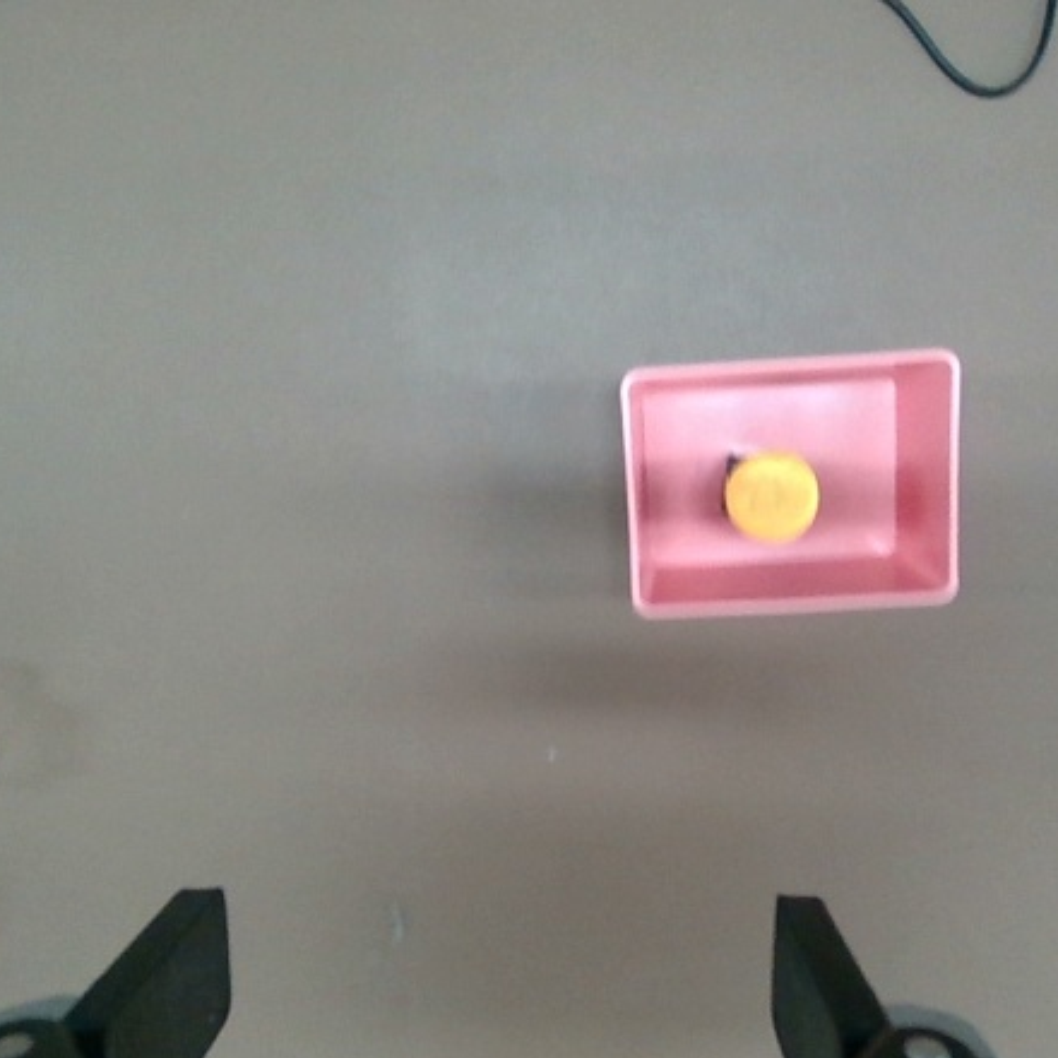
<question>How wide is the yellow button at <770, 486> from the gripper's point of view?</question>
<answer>approx. 0.040 metres</answer>
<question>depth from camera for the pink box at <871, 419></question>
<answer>approx. 0.466 metres</answer>
